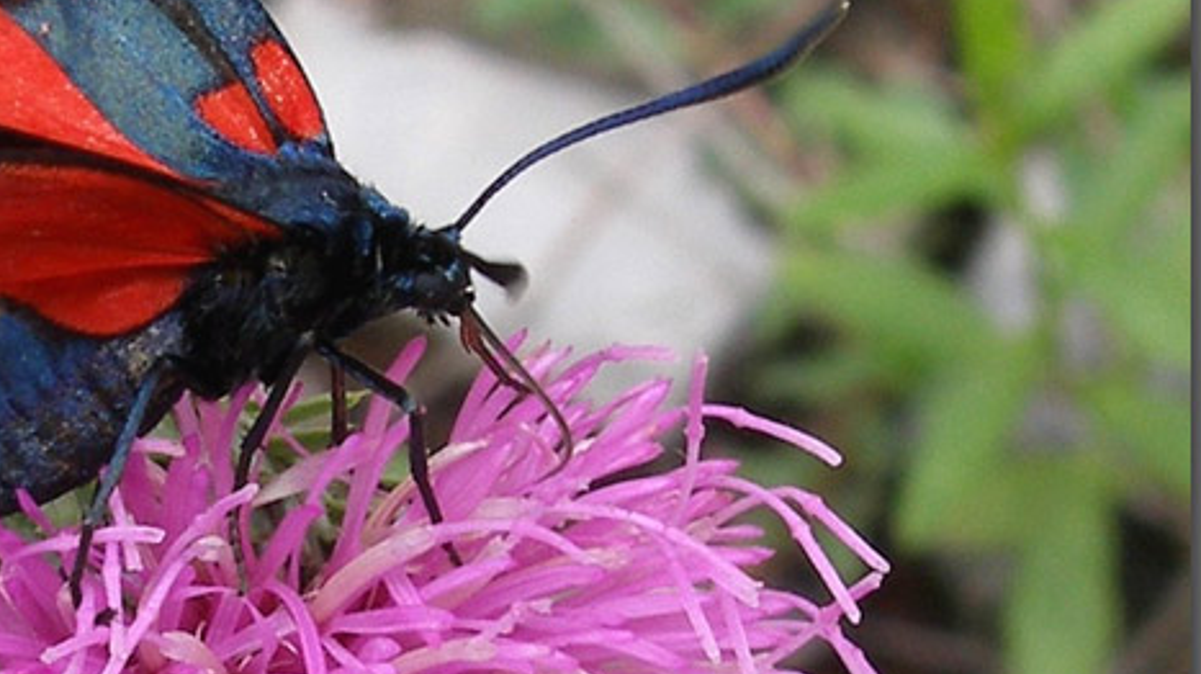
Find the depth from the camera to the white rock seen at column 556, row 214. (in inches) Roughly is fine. 7 in.
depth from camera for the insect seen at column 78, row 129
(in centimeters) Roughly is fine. 9 cm.
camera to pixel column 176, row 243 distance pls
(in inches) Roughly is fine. 3 in.
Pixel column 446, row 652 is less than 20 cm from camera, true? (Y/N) Y.
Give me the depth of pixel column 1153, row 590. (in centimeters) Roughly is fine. 15 cm.
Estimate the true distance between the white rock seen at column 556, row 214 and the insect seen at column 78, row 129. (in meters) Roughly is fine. 0.08 m.
